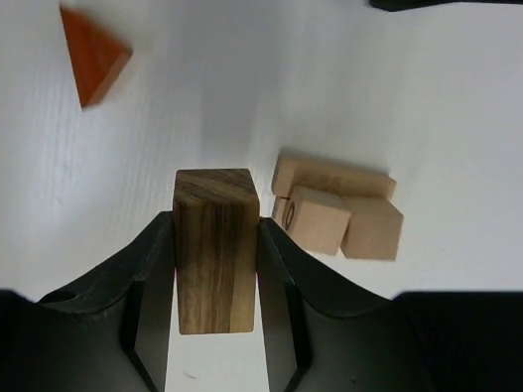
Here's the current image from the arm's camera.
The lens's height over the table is 0.25 metres.
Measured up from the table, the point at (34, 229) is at 0.00 metres.
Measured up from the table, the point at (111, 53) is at 0.03 metres.
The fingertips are 0.11 metres off the table.
